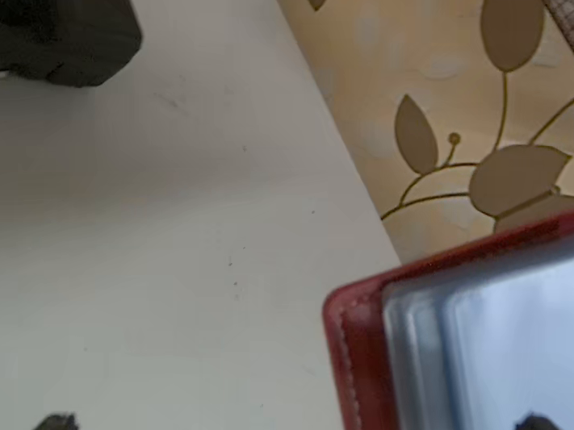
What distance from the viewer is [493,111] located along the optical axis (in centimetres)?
71.1

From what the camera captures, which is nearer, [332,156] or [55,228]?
[55,228]

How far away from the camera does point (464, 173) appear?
0.742 m

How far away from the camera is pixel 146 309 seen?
0.377 meters

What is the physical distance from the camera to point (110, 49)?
1.202 feet

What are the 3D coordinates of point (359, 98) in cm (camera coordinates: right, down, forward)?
(11.0, -16.6, 79.9)

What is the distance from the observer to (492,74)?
2.306ft

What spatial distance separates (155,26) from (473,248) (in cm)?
46.5

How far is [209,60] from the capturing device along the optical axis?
0.557 meters

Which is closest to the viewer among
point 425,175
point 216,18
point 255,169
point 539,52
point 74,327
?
point 74,327

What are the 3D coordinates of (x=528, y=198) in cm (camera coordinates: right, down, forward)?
(31.8, -2.3, 70.7)

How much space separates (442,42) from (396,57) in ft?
0.225

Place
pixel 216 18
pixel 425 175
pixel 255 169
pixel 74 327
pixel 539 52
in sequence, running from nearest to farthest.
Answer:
pixel 74 327
pixel 255 169
pixel 216 18
pixel 539 52
pixel 425 175

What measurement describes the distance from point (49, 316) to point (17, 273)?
0.029 metres

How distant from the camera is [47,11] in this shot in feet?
1.091

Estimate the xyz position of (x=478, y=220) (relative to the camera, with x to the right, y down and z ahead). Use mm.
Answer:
(263, 4, 743)

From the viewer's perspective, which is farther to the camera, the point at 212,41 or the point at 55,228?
the point at 212,41

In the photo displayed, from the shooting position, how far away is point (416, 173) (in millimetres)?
775

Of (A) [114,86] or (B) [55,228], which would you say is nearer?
(B) [55,228]

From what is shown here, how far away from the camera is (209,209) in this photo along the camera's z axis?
0.465 m

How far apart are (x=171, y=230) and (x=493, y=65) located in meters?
0.501

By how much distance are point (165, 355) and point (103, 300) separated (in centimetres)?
5.5

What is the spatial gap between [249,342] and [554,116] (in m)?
0.488
